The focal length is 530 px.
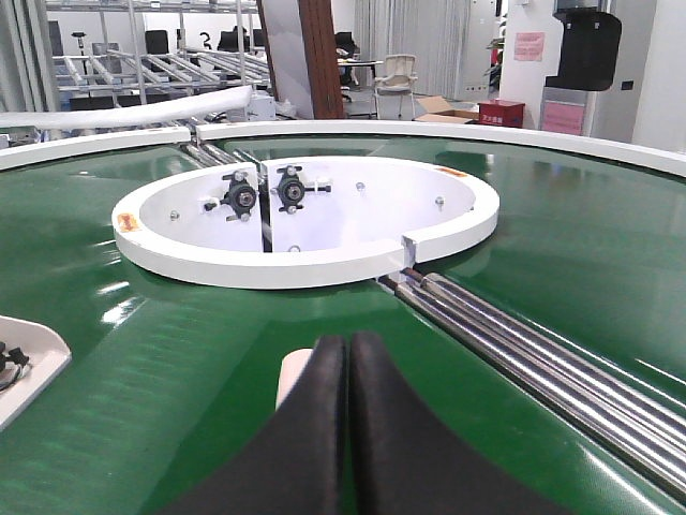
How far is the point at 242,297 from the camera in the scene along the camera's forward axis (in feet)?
2.09

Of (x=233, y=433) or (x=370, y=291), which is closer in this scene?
(x=233, y=433)

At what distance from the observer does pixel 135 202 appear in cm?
87.9

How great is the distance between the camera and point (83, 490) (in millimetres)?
375

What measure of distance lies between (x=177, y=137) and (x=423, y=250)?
1.07 metres

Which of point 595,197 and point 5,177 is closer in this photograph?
point 595,197

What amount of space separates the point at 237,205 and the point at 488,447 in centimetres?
79.9

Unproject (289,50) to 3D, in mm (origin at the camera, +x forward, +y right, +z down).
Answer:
(2221, -220, -788)

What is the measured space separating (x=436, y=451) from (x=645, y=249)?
833 millimetres

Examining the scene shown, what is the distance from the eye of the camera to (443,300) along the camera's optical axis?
639 millimetres

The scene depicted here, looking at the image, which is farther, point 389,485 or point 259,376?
point 259,376

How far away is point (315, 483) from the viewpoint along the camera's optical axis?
0.210ft

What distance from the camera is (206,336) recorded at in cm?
56.4

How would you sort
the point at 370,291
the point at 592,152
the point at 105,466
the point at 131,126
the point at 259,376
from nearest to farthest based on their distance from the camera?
1. the point at 105,466
2. the point at 259,376
3. the point at 370,291
4. the point at 592,152
5. the point at 131,126

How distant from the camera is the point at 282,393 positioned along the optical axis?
1.287 ft

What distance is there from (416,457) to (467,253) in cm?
72.5

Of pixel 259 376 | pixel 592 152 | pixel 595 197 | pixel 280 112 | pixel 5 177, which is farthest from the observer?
pixel 280 112

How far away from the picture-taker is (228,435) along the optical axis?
1.399 ft

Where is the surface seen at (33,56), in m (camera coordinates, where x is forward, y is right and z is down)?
(2.525, -1.462, -0.867)

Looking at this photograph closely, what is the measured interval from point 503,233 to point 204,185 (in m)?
0.58

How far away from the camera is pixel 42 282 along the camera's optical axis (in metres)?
0.69

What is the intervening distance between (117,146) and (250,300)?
1021 millimetres

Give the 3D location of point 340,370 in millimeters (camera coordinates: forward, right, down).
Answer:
(99, 0, 25)
